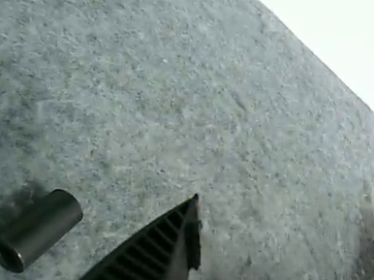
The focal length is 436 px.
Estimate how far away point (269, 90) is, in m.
0.369
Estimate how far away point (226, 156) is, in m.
0.287
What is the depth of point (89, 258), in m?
0.190
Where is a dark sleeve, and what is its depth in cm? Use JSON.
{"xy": [35, 229], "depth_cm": 16.6}
